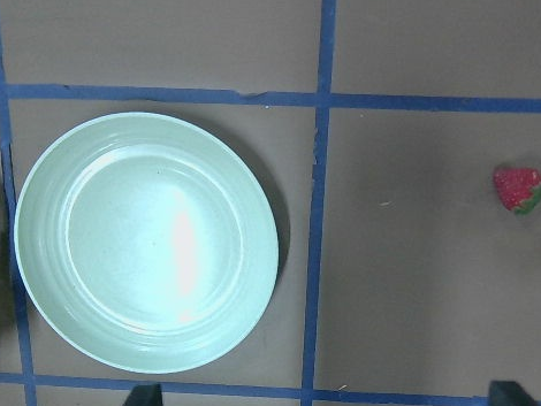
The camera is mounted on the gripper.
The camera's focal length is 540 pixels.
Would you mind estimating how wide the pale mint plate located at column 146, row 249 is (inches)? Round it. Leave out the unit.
8
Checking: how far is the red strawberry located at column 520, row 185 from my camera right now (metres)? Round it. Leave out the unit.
0.37
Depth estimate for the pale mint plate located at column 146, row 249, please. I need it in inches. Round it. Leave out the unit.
16
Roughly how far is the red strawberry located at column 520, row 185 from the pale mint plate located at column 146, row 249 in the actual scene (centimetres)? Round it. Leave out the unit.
27
